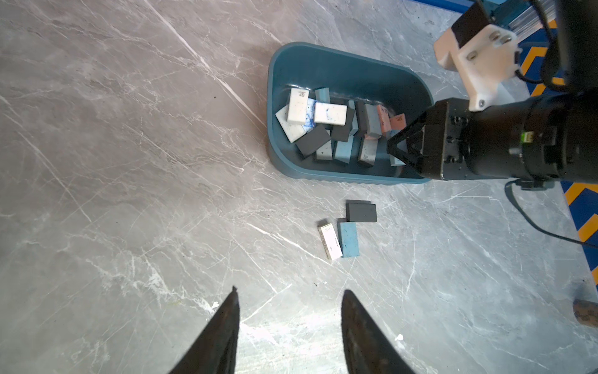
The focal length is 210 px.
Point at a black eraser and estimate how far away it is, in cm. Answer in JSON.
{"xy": [361, 211], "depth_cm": 30.1}
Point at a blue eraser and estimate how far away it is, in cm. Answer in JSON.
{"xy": [349, 239], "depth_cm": 28.6}
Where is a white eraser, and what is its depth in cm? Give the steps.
Position in the image: (330, 242)
Opposite edges: (325, 224), (336, 258)
Apparent size = √((336 − 325)² + (258 − 224)²) = 36 px
Physical size ≈ 4.4 cm
Depth = focal length × physical size / apparent size = 210 × 4.4 / 36 = 25.7 cm
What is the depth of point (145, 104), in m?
0.263
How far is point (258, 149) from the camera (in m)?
0.289
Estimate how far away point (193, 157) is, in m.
0.264
